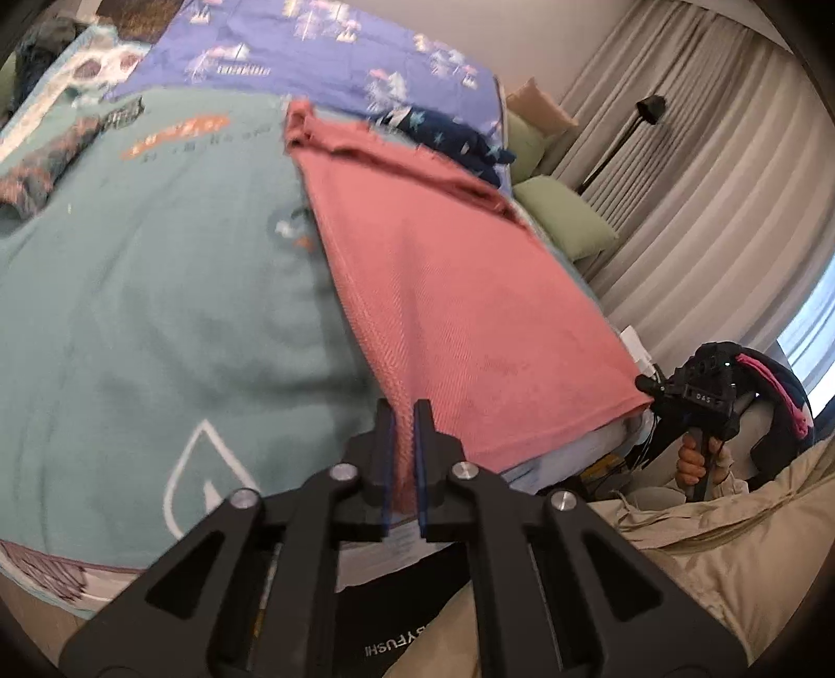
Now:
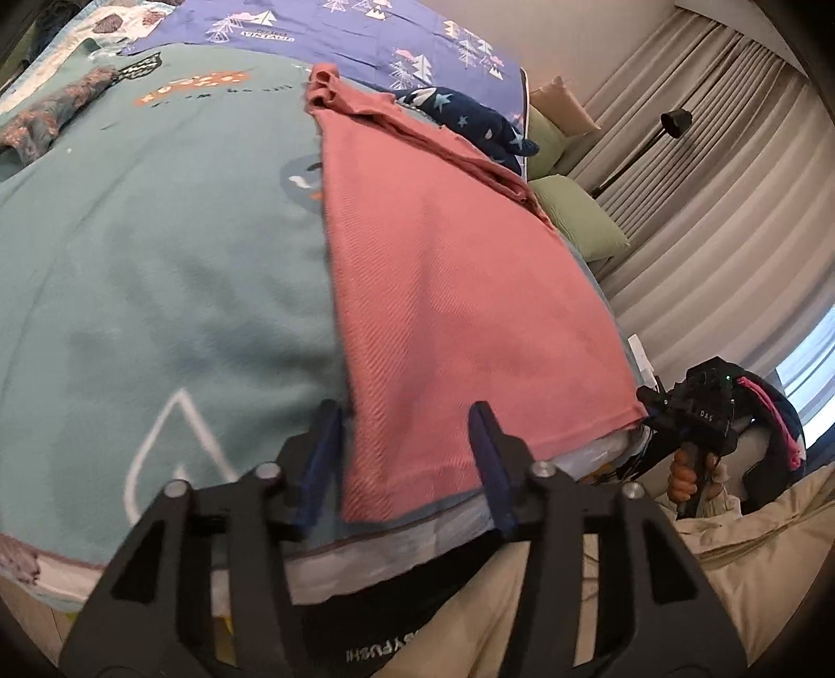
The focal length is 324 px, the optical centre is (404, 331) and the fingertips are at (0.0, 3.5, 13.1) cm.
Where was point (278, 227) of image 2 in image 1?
[271, 273]
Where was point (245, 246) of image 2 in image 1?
[244, 294]
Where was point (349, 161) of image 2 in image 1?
[330, 200]
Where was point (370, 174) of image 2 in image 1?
[350, 211]
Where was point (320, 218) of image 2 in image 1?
[308, 261]
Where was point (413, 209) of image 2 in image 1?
[396, 238]
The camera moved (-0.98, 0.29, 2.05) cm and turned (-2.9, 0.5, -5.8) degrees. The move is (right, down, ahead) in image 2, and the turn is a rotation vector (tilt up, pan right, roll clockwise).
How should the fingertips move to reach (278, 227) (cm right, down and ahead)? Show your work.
Match in image 1: (271, 273)
Lens distortion: too large to triangulate
Depth by eye ≈ 14.2 cm
Right of the camera ≈ -6.1 cm
Down from the camera ≈ -5.0 cm
Offset = (right, down, depth) - fingertips = (-6.1, -5.0, 14.2) - (0.0, 3.5, 13.1) = (-6.1, -8.5, 1.1) cm
If I closed now, would that point be between the fingertips? no
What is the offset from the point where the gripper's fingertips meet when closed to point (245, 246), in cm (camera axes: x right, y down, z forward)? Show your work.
Match in image 1: (244, 294)
Lens distortion: too large to triangulate
Depth by eye ≈ 12.6 cm
Right of the camera ≈ -7.0 cm
Down from the camera ≈ -3.7 cm
Offset = (right, down, depth) - fingertips = (-7.0, -3.7, 12.6) - (0.0, 3.5, 13.1) = (-7.0, -7.2, -0.5) cm
If I closed now, would that point be between the fingertips? no
